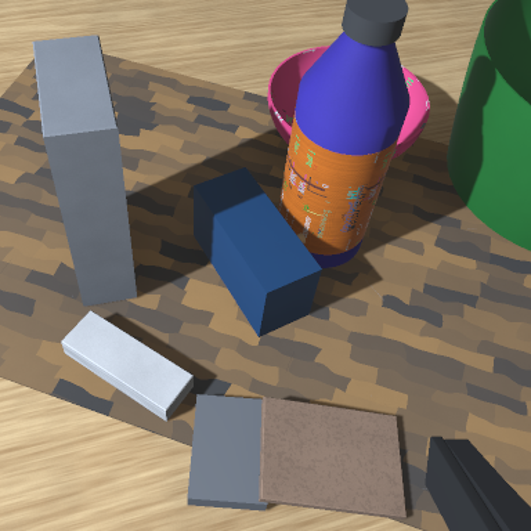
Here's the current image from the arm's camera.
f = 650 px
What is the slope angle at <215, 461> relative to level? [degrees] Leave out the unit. 0
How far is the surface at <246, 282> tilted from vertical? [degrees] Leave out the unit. 0
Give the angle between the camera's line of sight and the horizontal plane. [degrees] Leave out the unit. 53
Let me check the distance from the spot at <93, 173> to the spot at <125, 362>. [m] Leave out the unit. 0.12
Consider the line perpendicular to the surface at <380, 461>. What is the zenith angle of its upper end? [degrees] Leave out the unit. 9
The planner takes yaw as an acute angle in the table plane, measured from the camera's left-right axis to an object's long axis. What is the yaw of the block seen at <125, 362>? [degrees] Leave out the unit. 31
